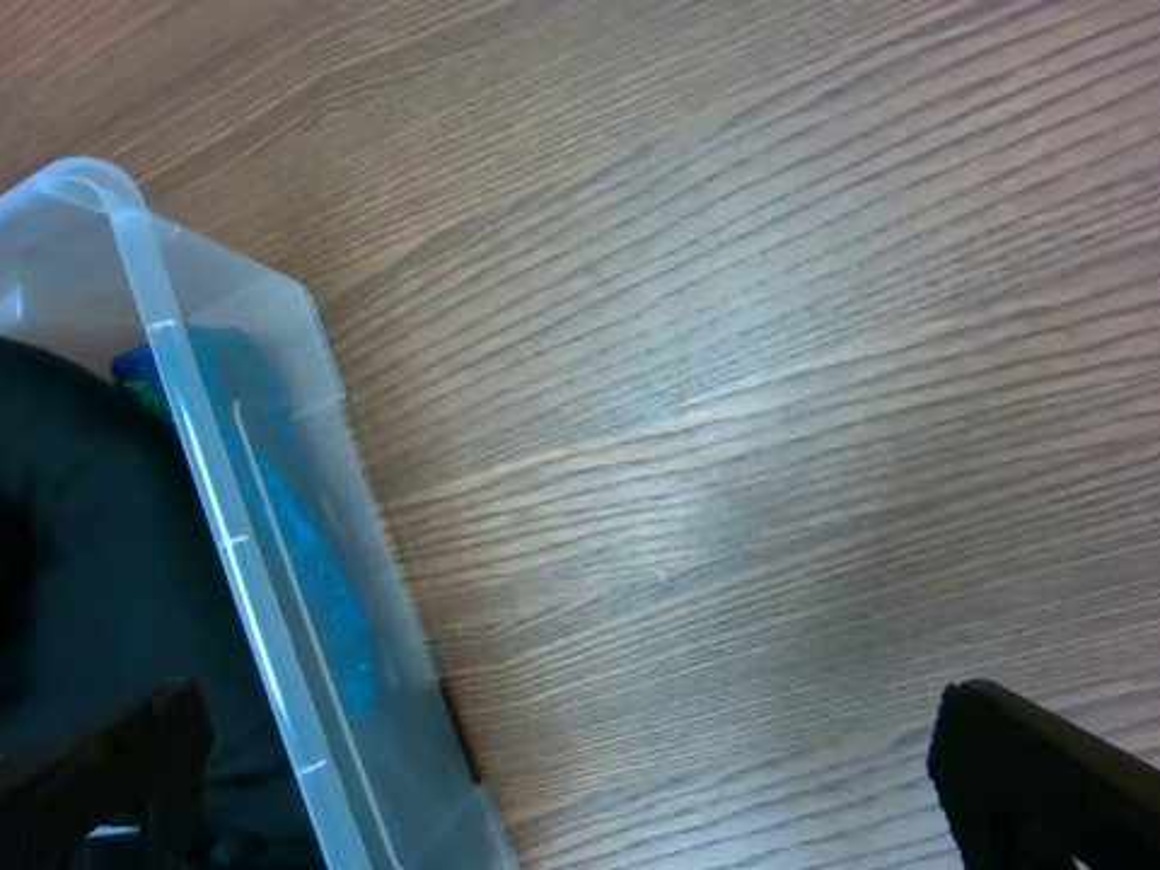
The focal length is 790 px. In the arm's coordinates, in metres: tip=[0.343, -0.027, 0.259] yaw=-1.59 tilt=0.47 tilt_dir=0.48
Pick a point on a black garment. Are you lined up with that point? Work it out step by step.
Black garment: pixel (49, 462)
Spot straight below the gripper: (714, 497)
Gap right in the image ≈ -0.256 m
Gap up in the image ≈ 0.017 m
Image right, in the arm's axes = (cos(yaw), sin(yaw)) = (cos(-1.59), sin(-1.59)) = (-0.019, -1.000)
Image up, in the arm's axes = (-sin(yaw), cos(yaw)) = (1.000, -0.019)
Move = gap right × image right + gap up × image up = -0.256 × (-0.019, -1.000) + 0.017 × (1.000, -0.019) = (0.022, 0.256) m
New position = tip + move = (0.343, -0.027) + (0.022, 0.256) = (0.365, 0.229) m
Length of the move = √(0.022² + 0.256²) = 0.257 m
Lined up (within 0.02 m)? 0.257 ≥ 0.02, so no
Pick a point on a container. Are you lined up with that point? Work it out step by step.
Container: pixel (64, 269)
Spot straight below the gripper: (714, 497)
Gap right in the image ≈ -0.271 m
Gap up in the image ≈ 0.100 m
Image right, in the arm's axes = (cos(yaw), sin(yaw)) = (cos(-1.59), sin(-1.59)) = (-0.019, -1.000)
Image up, in the arm's axes = (-sin(yaw), cos(yaw)) = (1.000, -0.019)
Move = gap right × image right + gap up × image up = -0.271 × (-0.019, -1.000) + 0.100 × (1.000, -0.019) = (0.105, 0.269) m
New position = tip + move = (0.343, -0.027) + (0.105, 0.269) = (0.448, 0.242) m
Length of the move = √(0.105² + 0.269²) = 0.289 m
Lined up (within 0.02 m)? 0.289 ≥ 0.02, so no
